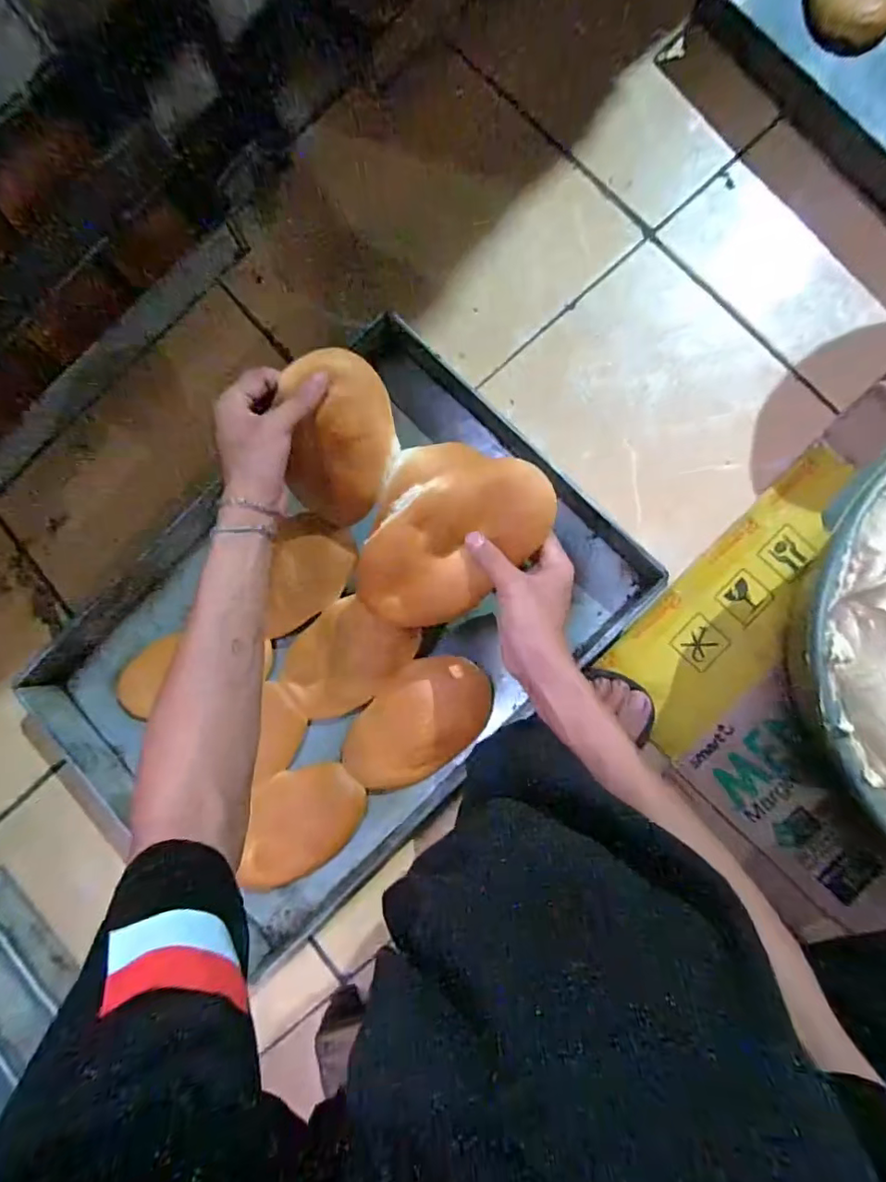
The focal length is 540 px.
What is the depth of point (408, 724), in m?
0.56
